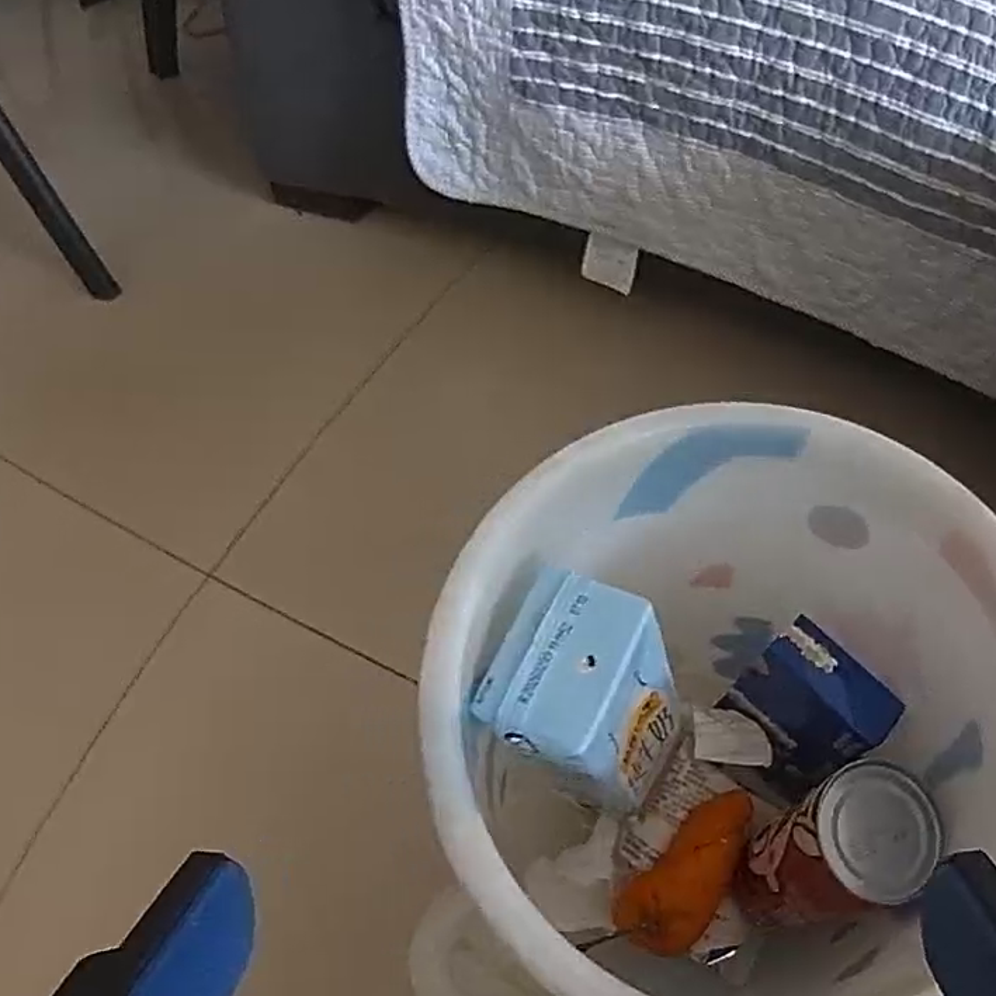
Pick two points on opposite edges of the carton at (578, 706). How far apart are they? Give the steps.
Physical size ≈ 5.3 cm
Edges: (545, 768), (638, 596)
Size in pixels = √((638 - 545)² + (768 - 596)²) = 196 px
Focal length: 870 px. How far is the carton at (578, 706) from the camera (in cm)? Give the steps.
Depth = focal length · physical size / size in pixels = 870 · 5.3 / 196 = 23.5 cm
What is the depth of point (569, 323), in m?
0.710
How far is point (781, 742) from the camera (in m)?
0.355
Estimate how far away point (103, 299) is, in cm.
73.5
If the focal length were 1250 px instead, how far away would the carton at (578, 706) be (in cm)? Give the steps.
Depth = focal length · physical size / size in pixels = 1250 · 5.3 / 196 = 33.8 cm
